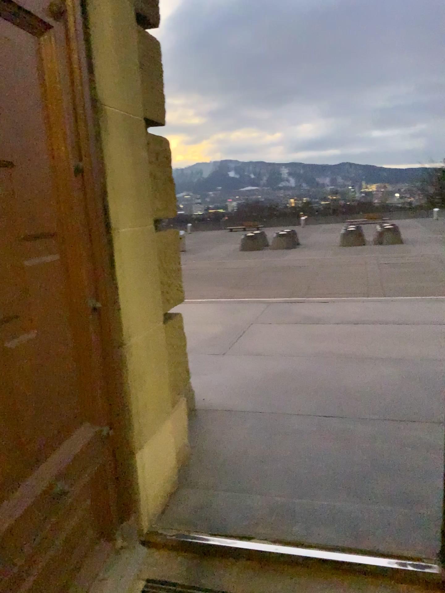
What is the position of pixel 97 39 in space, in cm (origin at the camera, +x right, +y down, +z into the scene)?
(-50, -101, 197)

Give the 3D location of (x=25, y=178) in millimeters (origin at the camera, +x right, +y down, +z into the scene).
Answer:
(-599, -341, 1503)

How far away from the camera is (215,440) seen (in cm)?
328

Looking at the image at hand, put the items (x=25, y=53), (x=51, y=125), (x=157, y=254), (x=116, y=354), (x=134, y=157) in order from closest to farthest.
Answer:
(x=25, y=53) < (x=51, y=125) < (x=116, y=354) < (x=134, y=157) < (x=157, y=254)

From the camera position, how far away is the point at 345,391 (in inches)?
155

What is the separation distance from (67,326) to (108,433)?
1.78 feet

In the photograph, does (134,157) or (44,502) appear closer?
(44,502)

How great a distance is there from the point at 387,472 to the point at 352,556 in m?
0.72

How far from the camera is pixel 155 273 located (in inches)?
99.7

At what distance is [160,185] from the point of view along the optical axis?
2.60m

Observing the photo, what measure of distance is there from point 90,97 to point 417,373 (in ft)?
11.5

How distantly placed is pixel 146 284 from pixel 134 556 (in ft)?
3.97

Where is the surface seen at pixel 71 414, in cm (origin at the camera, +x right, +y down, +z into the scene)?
(-52, 44, 172)

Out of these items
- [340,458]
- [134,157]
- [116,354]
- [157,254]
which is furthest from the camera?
[340,458]

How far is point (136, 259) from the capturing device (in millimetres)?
2311

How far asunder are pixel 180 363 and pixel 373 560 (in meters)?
1.43

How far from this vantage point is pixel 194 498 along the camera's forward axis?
2621 mm

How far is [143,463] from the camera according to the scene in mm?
2328

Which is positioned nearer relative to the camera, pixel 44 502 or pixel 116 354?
pixel 44 502

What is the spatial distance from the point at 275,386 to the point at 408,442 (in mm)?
1283

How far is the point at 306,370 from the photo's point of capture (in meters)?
4.45

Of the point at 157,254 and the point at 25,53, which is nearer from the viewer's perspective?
the point at 25,53

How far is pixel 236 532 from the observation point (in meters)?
2.30
